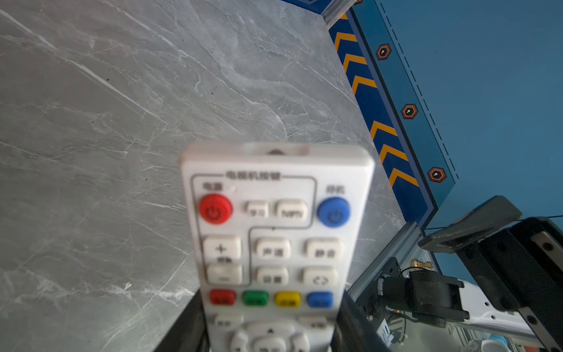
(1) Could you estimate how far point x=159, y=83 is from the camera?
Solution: Maybe 32.4 cm.
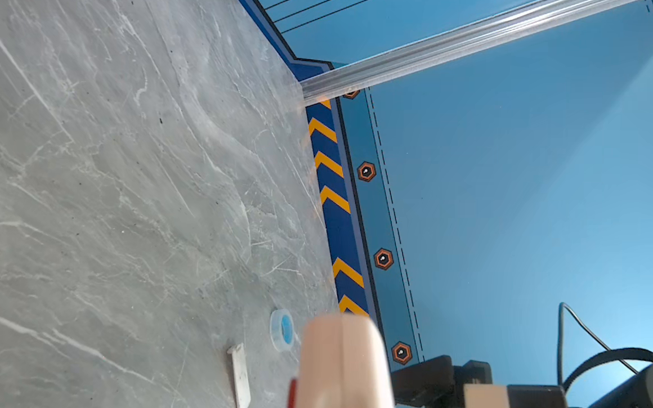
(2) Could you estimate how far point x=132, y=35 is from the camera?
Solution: Maybe 34.5 cm.
